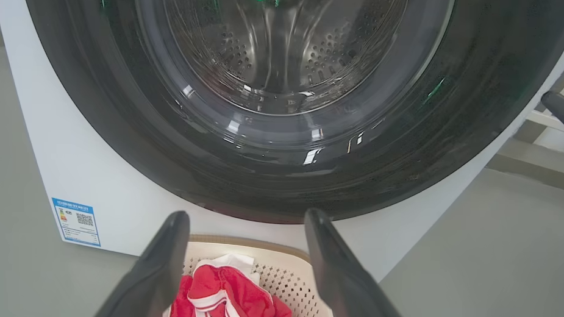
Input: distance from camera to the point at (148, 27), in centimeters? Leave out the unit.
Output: 32.0
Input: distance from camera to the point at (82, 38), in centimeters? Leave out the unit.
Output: 28.2
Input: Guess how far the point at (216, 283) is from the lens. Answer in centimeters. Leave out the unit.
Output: 42.1
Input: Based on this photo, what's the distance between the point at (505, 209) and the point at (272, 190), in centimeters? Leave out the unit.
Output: 108.6
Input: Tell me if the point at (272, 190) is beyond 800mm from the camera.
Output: No.
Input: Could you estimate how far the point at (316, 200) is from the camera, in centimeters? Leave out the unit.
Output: 39.0
